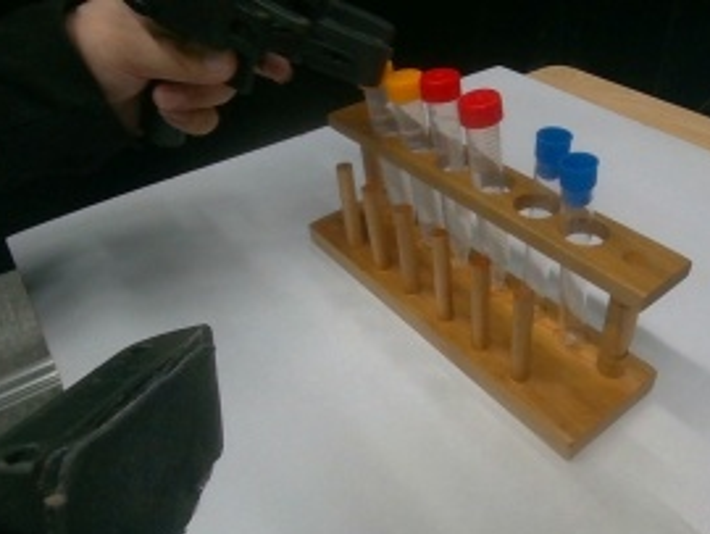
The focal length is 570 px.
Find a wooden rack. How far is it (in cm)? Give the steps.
Position in the image: (569, 388)
Edge pixels: (442, 348), (528, 176)
Apparent span = √((528 - 442)² + (348 - 176)²) = 192 px
Physical span ≈ 10.2 cm
Depth = focal length · physical span / apparent span = 570 · 10.2 / 192 = 30.3 cm
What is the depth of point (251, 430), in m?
0.293
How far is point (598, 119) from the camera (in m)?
0.536
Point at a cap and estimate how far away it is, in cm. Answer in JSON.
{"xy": [479, 103], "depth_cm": 26.1}
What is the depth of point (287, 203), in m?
0.451
